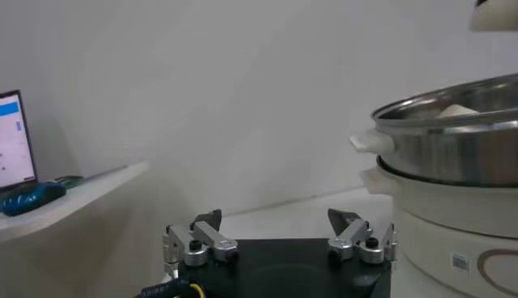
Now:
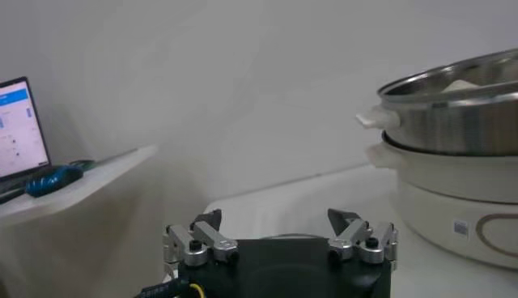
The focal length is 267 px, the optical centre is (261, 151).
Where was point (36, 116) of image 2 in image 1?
[26, 129]
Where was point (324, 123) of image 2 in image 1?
[320, 144]
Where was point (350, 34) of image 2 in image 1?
[345, 56]
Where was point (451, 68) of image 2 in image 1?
[446, 92]
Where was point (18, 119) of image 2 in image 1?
[6, 132]
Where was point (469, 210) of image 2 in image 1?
[469, 244]
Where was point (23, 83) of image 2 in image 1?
[15, 97]
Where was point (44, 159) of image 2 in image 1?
[31, 175]
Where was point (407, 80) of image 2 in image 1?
[401, 104]
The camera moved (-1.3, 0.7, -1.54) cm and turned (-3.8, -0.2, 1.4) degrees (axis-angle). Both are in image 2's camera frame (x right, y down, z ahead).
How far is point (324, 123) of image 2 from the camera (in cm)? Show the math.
In image 1: (320, 144)
Lens distortion: small
Corrected for the turn = (320, 144) rotated by (3.8, 0.2, -1.4) degrees = (321, 125)
Parallax in x = 321 - 324 = -3 px, too small to triangulate
Depth by eye ≈ 69.1 cm
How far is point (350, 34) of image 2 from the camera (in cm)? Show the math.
In image 1: (345, 56)
Lens distortion: small
Corrected for the turn = (345, 56) rotated by (3.8, 0.2, -1.4) degrees = (346, 33)
Parallax in x = 346 - 350 = -4 px, too small to triangulate
Depth by eye ≈ 62.5 cm
